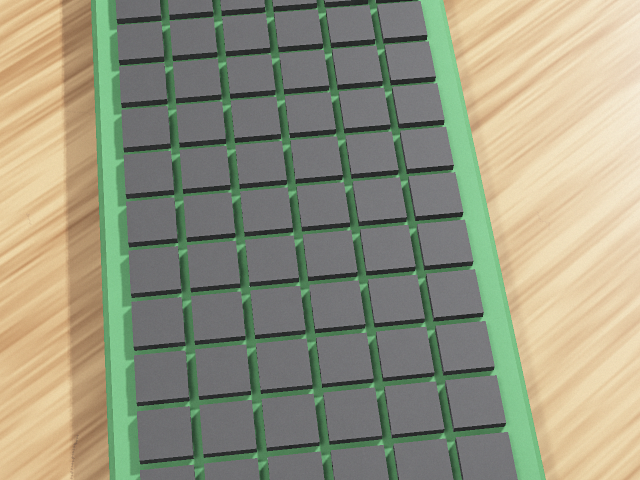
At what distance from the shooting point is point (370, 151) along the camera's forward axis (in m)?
0.46

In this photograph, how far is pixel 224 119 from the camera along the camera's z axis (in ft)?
1.54

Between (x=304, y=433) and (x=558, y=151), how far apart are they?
0.15 metres

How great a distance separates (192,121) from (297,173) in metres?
0.04

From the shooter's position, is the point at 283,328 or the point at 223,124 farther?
the point at 223,124

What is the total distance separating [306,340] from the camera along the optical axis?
0.42m

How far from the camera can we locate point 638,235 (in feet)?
1.52

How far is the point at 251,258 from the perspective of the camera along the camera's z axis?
0.44m

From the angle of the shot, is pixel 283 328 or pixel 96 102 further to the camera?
pixel 96 102

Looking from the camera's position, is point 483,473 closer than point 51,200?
Yes

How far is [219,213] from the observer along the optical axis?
44.6cm

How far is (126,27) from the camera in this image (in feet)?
1.60

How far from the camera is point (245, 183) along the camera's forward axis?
1.485 feet

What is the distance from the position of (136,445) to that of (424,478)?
87 millimetres

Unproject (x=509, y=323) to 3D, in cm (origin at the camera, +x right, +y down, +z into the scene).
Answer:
(6.1, 2.7, 43.1)

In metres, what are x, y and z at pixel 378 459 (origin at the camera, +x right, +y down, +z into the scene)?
(0.017, 0.065, 0.403)

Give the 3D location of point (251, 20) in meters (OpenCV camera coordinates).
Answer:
(-0.025, -0.080, 0.489)

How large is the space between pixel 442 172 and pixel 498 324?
60 millimetres

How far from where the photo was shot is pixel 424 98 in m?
0.47

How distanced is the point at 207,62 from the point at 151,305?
9.9 cm

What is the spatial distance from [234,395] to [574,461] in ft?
0.35
